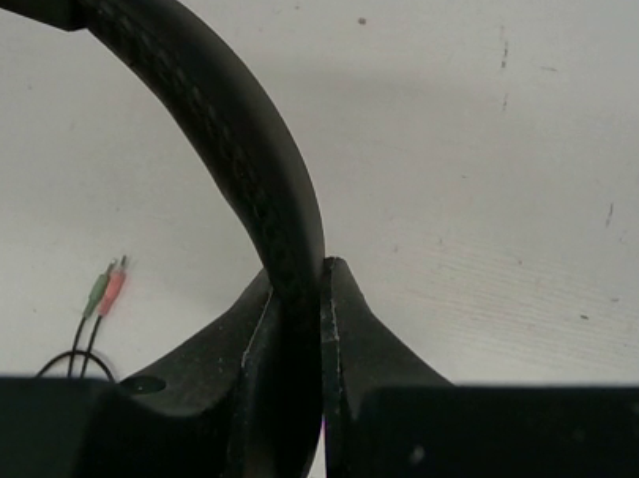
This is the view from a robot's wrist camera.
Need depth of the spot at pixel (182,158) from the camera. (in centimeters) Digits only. 48.0
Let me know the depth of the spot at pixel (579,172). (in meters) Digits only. 0.406
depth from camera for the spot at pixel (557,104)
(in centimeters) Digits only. 41.9
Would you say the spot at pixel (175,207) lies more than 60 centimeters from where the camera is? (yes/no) No
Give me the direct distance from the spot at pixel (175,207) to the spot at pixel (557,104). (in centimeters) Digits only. 28.8
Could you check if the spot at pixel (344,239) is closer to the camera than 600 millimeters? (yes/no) Yes
